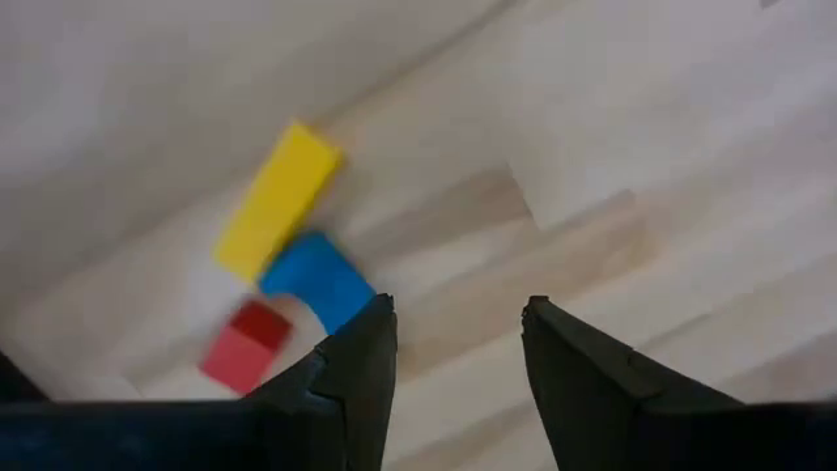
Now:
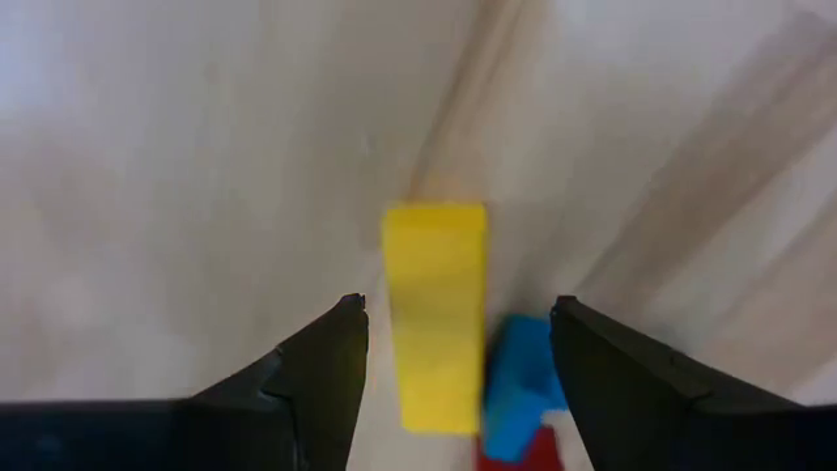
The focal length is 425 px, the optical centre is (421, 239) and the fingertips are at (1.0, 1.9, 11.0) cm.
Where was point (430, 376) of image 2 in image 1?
[248, 232]
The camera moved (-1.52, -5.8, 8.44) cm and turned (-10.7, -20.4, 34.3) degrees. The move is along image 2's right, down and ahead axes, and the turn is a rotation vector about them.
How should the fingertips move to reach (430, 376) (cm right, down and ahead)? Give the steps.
In image 1: (248, 232)
Lens distortion: small
Corrected for the turn = (248, 232) rotated by (10.7, 20.4, -34.3) degrees = (401, 209)
Parallax in y = 209 − 376 = -167 px
Pixels from centre = 209 − 239 = -30 px
Depth = (focal length × move down − pixels from centre × move ahead) ÷ parallax = (425 × (-5.8) − (-30) × 8.44) ÷ (-167) = (-2465 − (-253.2)) ÷ (-167) = -2211.8 ÷ (-167) = 13.2 cm
Right of the camera = (x − centre x) × depth ÷ focal length = (430 − 421) × 13.2 ÷ 425 = 0.3 cm
Down from the camera = (y − centre y) × depth ÷ focal length = (376 − 239) × 13.2 ÷ 425 = 4.3 cm
Offset = (right, down, depth) − fingertips = (0.3, 4.3, 13.2) − (1.0, 1.9, 11.0) = (-0.7, 2.4, 2.2) cm
Between the fingers? no
